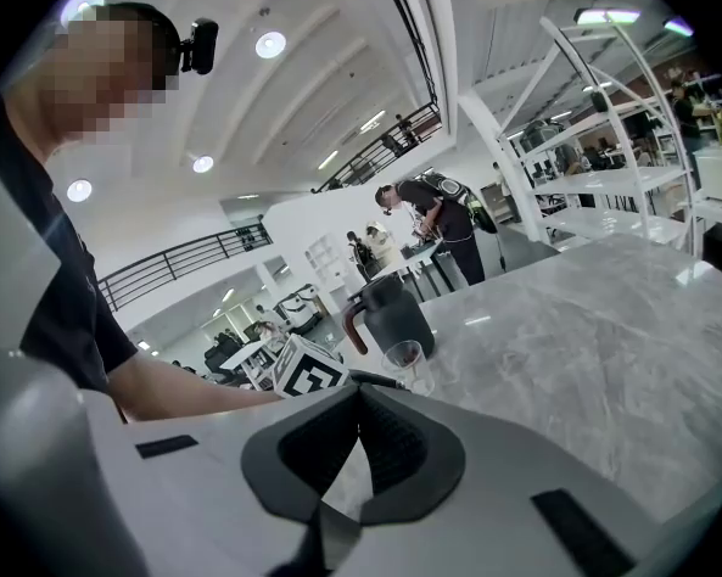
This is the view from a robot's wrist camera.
**How far back from the lens is the jug at pixel column 384, row 317?**
0.39 metres.

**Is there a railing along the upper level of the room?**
Yes, a dark railing runs along the upper level.

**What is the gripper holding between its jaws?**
The gripper doesn't appear to be holding anything.

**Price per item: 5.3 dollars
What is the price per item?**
The price per item is 5.3 dollars.

**how far apart point column 317, row 309 and point column 479, row 363**
4.99 metres.

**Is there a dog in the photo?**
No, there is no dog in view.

